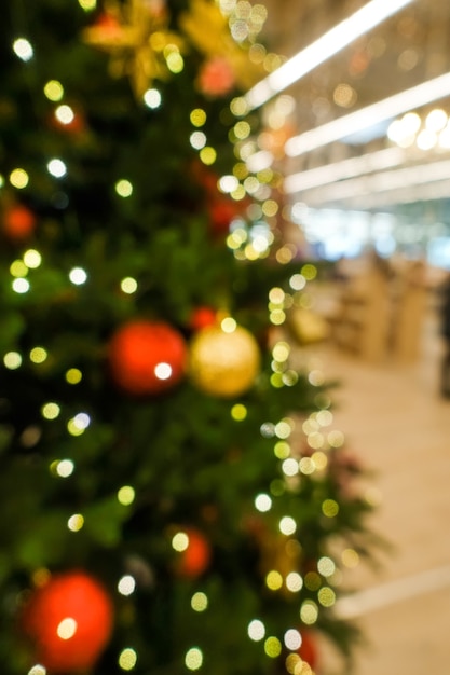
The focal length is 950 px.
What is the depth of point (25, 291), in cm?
88.2
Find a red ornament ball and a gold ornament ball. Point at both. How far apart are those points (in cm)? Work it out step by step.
Red ornament ball: at (69, 622), depth ≈ 90.0 cm
Gold ornament ball: at (223, 361), depth ≈ 106.3 cm
Gap across the image ≈ 28.4 cm
Depth gap = 106.3 - 90.0 = 16.3 cm
Straight-line distance = √(gap across the image² + depth gap²) = √(28.4² + 16.3²) = 32.7 cm
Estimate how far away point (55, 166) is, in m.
1.04
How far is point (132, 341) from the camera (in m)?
1.03
